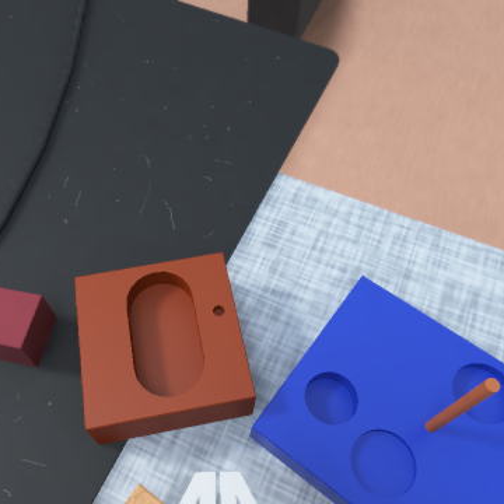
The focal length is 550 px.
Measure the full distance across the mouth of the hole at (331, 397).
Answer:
approx. 2.5 centimetres
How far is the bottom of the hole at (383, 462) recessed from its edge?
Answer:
approx. 0.3 centimetres
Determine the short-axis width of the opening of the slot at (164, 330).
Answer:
approx. 3.2 centimetres
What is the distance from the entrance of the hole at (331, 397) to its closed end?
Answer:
approx. 1.1 centimetres
